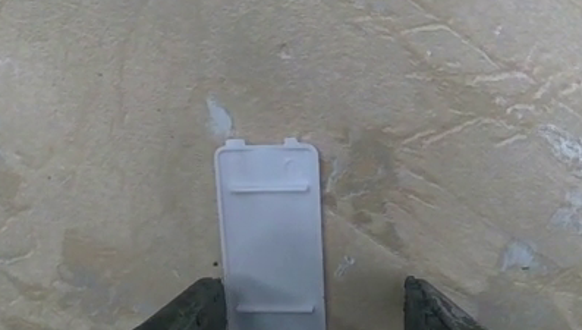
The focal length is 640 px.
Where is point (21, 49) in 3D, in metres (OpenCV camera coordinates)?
(-0.062, -0.027, 0.151)

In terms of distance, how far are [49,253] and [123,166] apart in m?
0.031

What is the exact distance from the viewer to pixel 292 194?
0.485 ft

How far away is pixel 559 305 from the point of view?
146mm

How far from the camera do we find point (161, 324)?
0.109 m

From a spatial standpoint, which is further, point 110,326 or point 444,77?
point 110,326

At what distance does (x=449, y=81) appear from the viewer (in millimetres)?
138

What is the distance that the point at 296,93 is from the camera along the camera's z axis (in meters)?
0.144

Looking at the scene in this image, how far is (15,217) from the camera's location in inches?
6.35

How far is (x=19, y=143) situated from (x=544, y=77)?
122mm

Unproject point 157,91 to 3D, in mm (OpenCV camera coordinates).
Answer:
(-30, -17, 148)

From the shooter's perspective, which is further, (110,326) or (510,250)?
(110,326)

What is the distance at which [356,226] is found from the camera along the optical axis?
149mm

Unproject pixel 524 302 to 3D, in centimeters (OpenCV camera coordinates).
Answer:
(5.5, 3.3, 14.7)

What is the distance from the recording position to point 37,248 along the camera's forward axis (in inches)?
6.40

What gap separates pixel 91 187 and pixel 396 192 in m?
0.073

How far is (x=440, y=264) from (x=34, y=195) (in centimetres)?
10.0

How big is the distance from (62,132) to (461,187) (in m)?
0.094

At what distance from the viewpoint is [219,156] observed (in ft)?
0.487

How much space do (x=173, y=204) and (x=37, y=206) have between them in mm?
35
